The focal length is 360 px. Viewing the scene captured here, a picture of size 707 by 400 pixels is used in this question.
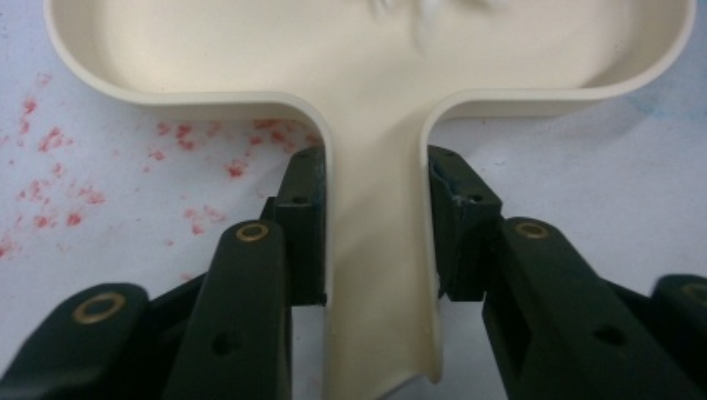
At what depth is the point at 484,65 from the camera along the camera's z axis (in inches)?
4.10

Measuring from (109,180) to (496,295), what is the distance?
11.7 centimetres

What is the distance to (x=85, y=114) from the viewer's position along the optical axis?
117 millimetres

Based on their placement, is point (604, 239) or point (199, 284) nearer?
point (199, 284)

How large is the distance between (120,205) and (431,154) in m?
0.096

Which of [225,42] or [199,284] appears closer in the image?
[199,284]

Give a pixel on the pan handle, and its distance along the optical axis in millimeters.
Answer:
(379, 244), 95 millimeters

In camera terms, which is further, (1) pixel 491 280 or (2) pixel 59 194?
(2) pixel 59 194

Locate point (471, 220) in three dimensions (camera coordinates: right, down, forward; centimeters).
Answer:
(2.4, 0.4, 7.3)

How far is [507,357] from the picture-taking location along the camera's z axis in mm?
68

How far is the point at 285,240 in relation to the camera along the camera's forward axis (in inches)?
2.89

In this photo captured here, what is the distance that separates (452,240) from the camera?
0.253ft

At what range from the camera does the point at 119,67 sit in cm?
10.3

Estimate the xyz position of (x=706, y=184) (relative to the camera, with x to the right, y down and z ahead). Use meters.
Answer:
(0.107, -0.005, 0.110)

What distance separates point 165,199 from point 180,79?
0.121 ft

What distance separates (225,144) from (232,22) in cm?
3.6

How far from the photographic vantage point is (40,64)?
11.9cm

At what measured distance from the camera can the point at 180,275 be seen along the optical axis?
11.0 centimetres
